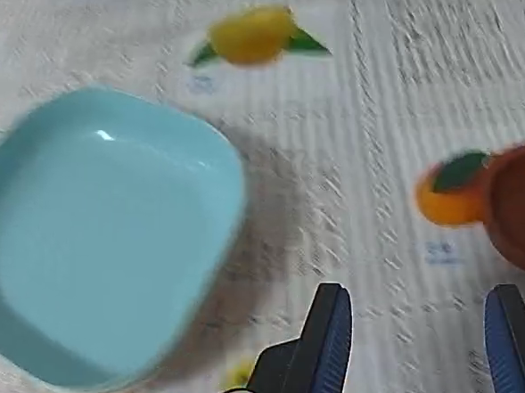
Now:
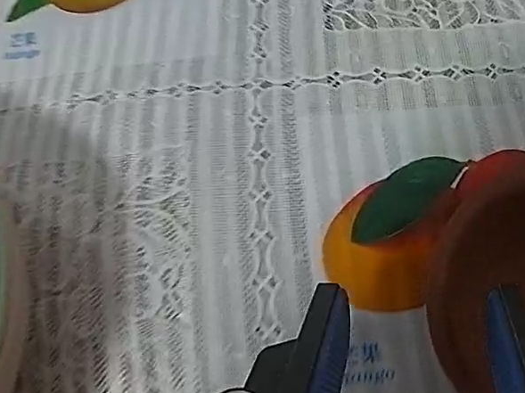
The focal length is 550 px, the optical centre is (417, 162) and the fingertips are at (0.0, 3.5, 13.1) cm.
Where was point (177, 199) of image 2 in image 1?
[328, 173]
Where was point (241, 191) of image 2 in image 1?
[366, 169]
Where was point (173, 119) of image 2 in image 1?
[319, 131]
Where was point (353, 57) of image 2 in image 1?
[420, 98]
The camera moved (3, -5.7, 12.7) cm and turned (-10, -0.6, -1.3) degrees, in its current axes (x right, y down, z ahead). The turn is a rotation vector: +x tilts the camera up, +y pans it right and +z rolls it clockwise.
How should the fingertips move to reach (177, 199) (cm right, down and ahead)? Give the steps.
In image 1: (328, 173)
Lens distortion: too large to triangulate
Estimated depth ≈ 15.5 cm
Right of the camera ≈ -7.2 cm
Down from the camera ≈ 1.1 cm
From the fingertips = (right, down, depth) - fingertips = (-7.2, 1.1, 15.5) - (0.0, 3.5, 13.1) = (-7.2, -2.4, 2.4) cm
Between the fingers? no
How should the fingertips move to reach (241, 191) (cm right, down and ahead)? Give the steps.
In image 1: (366, 169)
Lens distortion: small
With the camera's turn undone = (366, 169) rotated by (10, 0.6, 1.3) degrees = (372, 71)
Parallax in x = 372 - 241 = 131 px
Pixels from centre = 372 - 417 = -45 px
Depth = (focal length · move right - pixels from centre · move ahead) / parallax = (550 · 3 - (-45) · 12.7) / 131 = (1650 - (-571.5)) / 131 = 2221.5 / 131 = 17.0 cm
Right of the camera ≈ -5.6 cm
Down from the camera ≈ 0.9 cm
From the fingertips = (right, down, depth) - fingertips = (-5.6, 0.9, 17.0) - (0.0, 3.5, 13.1) = (-5.6, -2.6, 3.9) cm
Between the fingers? no
